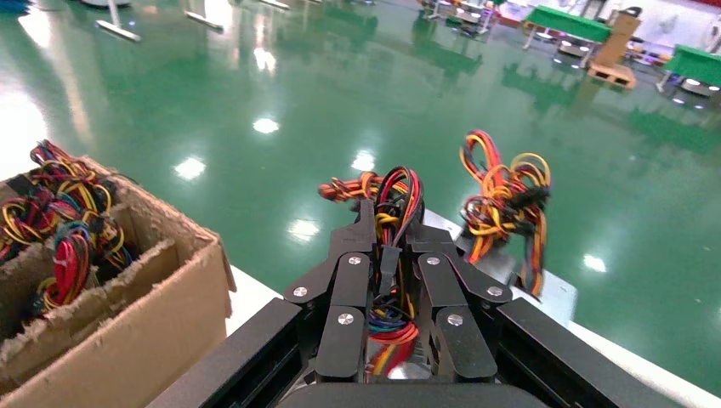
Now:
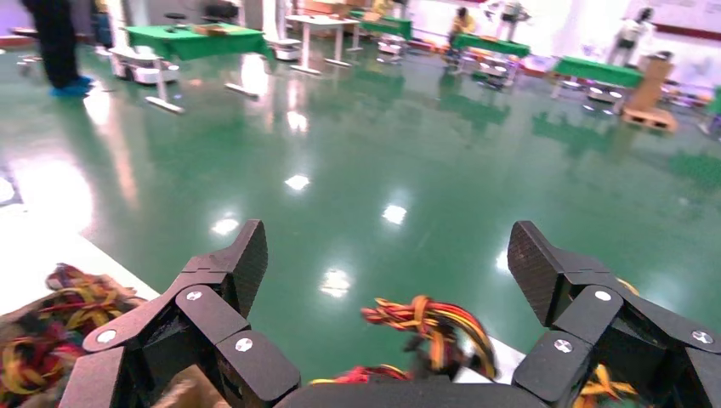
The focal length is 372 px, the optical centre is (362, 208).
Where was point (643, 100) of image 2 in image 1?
[608, 56]
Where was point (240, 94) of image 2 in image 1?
[202, 25]
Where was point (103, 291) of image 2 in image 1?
[83, 169]
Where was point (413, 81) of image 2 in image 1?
[387, 23]
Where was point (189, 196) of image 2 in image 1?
[152, 129]
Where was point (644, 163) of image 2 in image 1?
[601, 118]
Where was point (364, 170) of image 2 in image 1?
[333, 110]
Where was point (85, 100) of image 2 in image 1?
[21, 19]
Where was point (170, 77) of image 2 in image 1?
[123, 1]
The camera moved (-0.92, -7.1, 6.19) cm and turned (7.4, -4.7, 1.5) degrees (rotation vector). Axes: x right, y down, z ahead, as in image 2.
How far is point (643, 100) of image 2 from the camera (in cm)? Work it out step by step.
Match in image 1: (608, 56)
Lens distortion: small
With the camera's turn undone = (608, 56) rotated by (-7.4, 4.7, -1.5) degrees = (638, 96)
Parallax in x = 638 - 643 = -5 px, too small to triangulate
Depth by eye: about 431.9 cm
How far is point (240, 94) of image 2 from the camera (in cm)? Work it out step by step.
Match in image 1: (202, 25)
Lens distortion: small
With the camera's turn undone = (202, 25) rotated by (-7.4, 4.7, -1.5) degrees = (240, 89)
Parallax in y = 89 - 94 = -5 px, too small to triangulate
Depth by eye: about 354.7 cm
